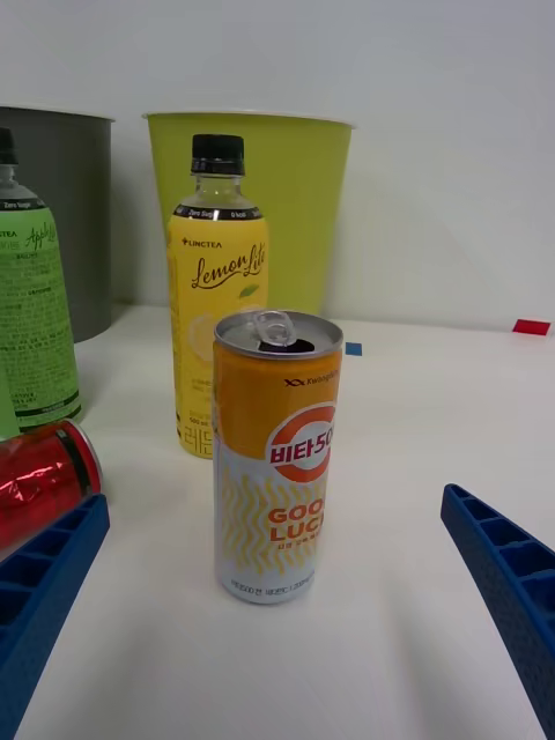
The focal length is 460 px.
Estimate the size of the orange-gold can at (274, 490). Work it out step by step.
Real span ≈ 13.8 cm
Opposite edges: (271, 603), (279, 312)
Span in pixels = √((279 - 271)² + (603 - 312)²) = 291 px
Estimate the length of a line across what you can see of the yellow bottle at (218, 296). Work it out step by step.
Real span ≈ 5.9 cm
Opposite edges: (170, 296), (266, 296)
Span in pixels = 266 - 170 = 96 px
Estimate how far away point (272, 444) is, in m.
0.17
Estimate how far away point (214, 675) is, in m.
0.19
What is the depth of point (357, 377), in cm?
45.7
